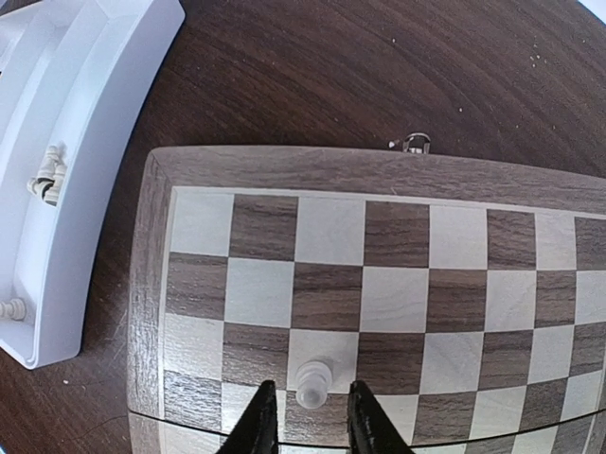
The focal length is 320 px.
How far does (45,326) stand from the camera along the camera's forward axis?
0.432 ft

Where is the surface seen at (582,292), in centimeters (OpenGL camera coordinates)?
(15.2, -3.8, -12.9)

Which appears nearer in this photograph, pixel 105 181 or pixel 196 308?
pixel 196 308

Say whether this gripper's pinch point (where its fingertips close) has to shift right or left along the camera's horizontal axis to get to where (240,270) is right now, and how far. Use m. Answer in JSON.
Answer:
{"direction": "left", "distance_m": 0.032}

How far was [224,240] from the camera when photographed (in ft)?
0.477

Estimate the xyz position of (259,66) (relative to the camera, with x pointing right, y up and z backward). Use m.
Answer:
(-0.030, 0.101, -0.188)

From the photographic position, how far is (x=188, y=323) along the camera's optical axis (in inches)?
5.51

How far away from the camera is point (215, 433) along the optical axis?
0.427 ft

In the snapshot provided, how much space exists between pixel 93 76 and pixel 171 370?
220mm

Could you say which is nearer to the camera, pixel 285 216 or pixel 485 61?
pixel 285 216

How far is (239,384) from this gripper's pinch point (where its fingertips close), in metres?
0.057

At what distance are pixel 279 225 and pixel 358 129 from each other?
76 millimetres

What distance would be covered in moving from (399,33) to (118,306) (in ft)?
0.831

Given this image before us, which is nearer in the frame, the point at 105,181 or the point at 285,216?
the point at 285,216

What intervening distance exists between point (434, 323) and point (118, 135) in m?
0.206

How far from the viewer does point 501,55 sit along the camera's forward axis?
0.595 ft

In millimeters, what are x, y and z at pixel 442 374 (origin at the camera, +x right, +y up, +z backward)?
(63, -69, -129)

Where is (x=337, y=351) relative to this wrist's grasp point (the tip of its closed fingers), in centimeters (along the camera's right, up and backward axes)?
(1.2, -0.1, -4.2)

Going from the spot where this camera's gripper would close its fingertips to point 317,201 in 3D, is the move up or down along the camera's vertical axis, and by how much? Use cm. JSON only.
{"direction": "up", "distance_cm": 6.5}

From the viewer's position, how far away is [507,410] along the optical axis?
12.3 cm

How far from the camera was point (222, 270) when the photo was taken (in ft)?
0.469

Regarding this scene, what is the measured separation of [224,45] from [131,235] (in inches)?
5.51

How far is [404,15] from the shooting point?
190 millimetres

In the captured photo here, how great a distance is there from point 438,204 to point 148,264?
0.144 meters

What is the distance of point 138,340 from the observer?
0.140m
